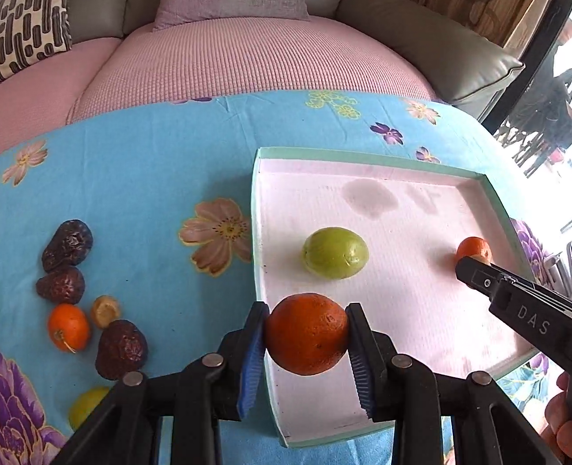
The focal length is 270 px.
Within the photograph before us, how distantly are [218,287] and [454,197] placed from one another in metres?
0.288

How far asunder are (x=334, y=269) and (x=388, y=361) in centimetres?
11.2

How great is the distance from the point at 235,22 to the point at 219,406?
0.703 m

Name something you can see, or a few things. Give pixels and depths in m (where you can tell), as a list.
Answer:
- green fruit (334,251): 0.183 m
- white tray (388,161): 0.262 m
- yellow-green fruit (86,404)
- small tangerine (474,248): 0.210 m
- blue floral cloth (145,156): 0.252 m
- small brown fruit (106,310): 0.155 m

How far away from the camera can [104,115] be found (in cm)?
27.9

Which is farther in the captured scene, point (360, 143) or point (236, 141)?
point (360, 143)

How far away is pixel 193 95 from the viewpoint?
34.7cm

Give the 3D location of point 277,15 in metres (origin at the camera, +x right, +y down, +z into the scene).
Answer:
(-0.032, -0.568, 0.541)

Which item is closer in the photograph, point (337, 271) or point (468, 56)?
point (337, 271)

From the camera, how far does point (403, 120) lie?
0.361m

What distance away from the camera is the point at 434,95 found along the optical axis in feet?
1.628

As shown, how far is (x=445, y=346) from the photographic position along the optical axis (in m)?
0.188

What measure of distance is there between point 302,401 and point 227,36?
0.601 m

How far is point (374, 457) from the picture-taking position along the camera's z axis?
137mm

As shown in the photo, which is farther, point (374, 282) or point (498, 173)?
point (498, 173)

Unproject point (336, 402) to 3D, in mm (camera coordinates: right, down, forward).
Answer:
(33, 118, 159)

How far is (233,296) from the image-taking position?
0.194 metres

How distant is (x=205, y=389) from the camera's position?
2.44 inches
